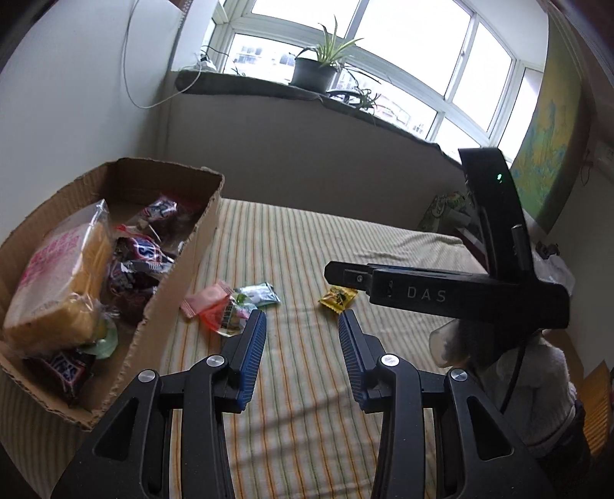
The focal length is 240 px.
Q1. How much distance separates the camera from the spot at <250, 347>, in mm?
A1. 89 millimeters.

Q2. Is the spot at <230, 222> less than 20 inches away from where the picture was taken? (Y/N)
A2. Y

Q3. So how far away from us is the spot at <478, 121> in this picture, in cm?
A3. Around 125.6 centimeters.

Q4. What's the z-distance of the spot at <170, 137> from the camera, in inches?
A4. Close to 20.8 inches.

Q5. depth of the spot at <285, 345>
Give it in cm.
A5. Depth: 16.5 centimeters.

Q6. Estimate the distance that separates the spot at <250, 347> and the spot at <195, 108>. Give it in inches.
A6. It's about 25.4 inches.

